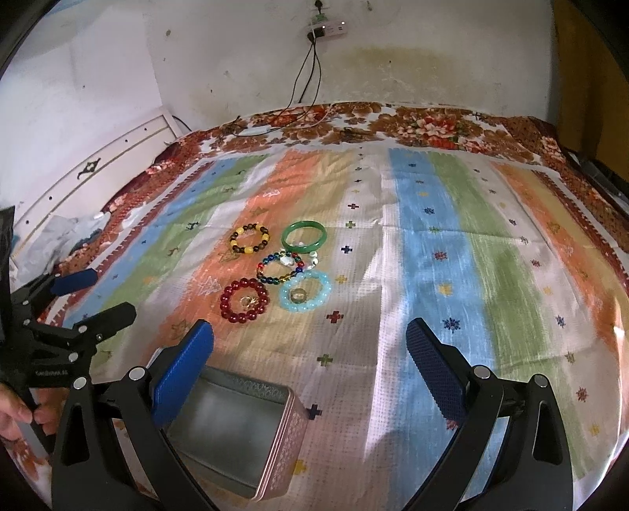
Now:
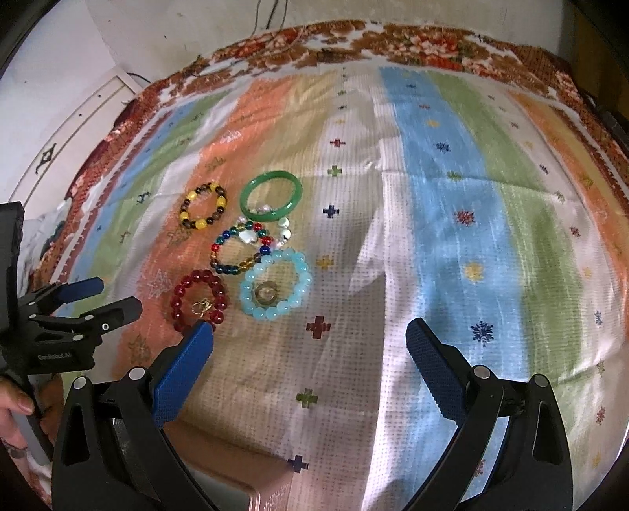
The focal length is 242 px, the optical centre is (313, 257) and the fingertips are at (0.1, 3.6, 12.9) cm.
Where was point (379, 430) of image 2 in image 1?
[377, 381]
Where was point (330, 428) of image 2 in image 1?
[341, 380]
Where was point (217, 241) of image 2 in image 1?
[263, 262]
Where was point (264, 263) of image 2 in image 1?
[298, 277]
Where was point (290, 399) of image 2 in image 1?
[312, 360]
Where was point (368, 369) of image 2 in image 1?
[369, 340]
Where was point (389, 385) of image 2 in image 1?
[383, 351]
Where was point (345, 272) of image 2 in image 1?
[355, 284]
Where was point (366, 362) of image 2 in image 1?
[367, 336]
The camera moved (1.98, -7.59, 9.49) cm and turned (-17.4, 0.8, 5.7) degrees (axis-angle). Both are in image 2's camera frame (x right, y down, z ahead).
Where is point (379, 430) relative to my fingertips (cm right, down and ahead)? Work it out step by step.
Same point in image 1: (377, 381)
Lens distortion: too large to triangulate
Depth by eye ~ 13.4 cm
Right of the camera ~ 4.6 cm
Down from the camera ~ 12.2 cm
From the fingertips = (right, down, depth) - fingertips = (4.6, 12.2, 13.4) - (0.1, 3.6, 12.9) = (4.5, 8.6, 0.5) cm
Is that point where the fingertips would close? no
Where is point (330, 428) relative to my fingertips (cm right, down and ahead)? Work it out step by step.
Same point in image 1: (341, 380)
Lens distortion: too large to triangulate
Depth by eye ~ 14.2 cm
Right of the camera ~ 1.2 cm
Down from the camera ~ 12.3 cm
From the fingertips = (right, down, depth) - fingertips = (1.2, 12.3, 14.2) - (0.1, 3.6, 12.9) = (1.1, 8.7, 1.3) cm
Is that point where the fingertips would close? no
